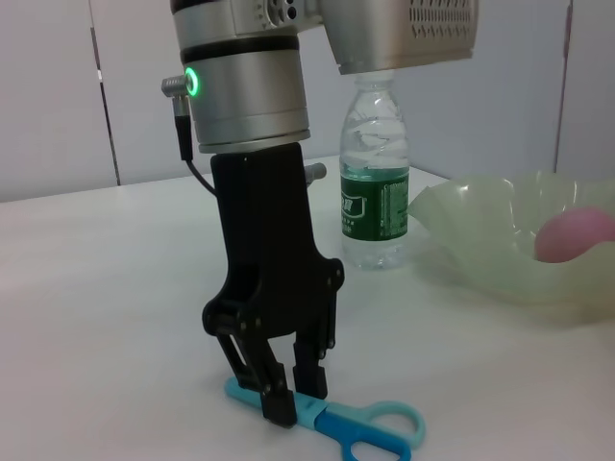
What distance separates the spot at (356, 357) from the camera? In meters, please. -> 0.387m
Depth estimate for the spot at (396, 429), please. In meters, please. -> 0.318m
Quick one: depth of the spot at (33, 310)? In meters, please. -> 0.469m
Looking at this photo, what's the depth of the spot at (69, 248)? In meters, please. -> 0.598m
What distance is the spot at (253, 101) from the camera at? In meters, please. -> 0.264m
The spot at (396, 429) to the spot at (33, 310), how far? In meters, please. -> 0.311m
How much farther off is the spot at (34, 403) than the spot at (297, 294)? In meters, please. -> 0.062m
